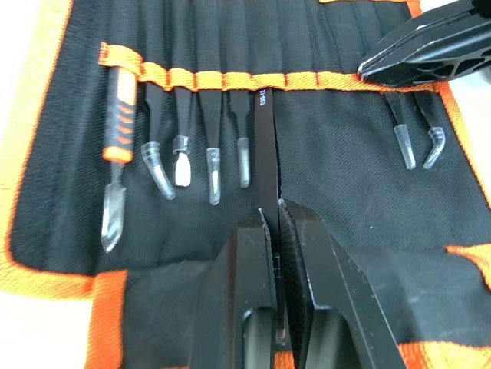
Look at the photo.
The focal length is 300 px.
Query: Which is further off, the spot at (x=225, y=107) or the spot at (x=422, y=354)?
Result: the spot at (x=225, y=107)
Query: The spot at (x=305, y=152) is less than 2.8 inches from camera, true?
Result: no
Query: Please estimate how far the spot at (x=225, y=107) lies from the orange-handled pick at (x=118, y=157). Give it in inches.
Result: ~2.2 inches
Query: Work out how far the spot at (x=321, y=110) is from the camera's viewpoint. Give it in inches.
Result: ~5.9 inches
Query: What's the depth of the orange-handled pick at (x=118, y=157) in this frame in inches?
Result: ~4.7 inches
